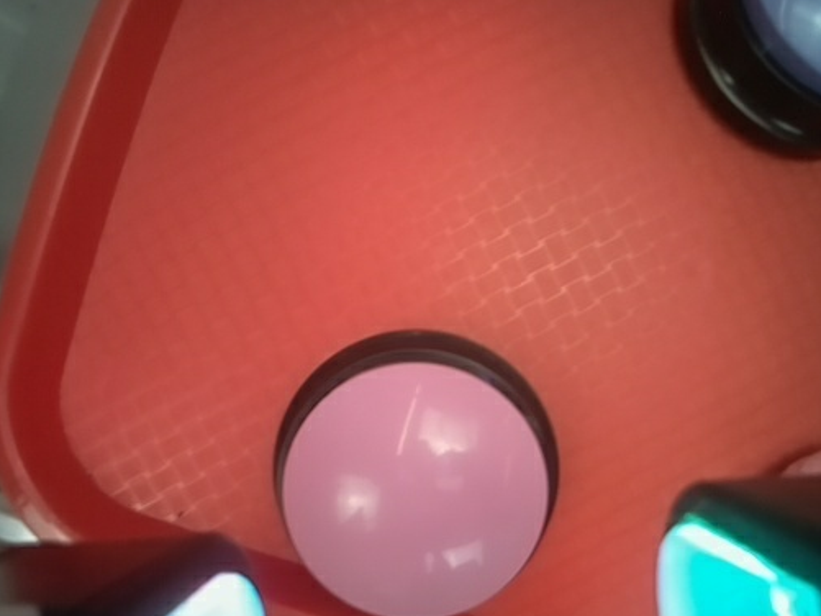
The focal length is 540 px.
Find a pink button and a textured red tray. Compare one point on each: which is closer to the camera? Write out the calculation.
Pink button: at (417, 484), depth ≈ 14.1 cm
Textured red tray: at (351, 156), depth ≈ 16.9 cm
Comparison: 14.1 < 16.9
Closer: pink button
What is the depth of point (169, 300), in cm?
16.7
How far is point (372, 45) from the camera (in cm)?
16.8
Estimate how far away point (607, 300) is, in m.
0.177
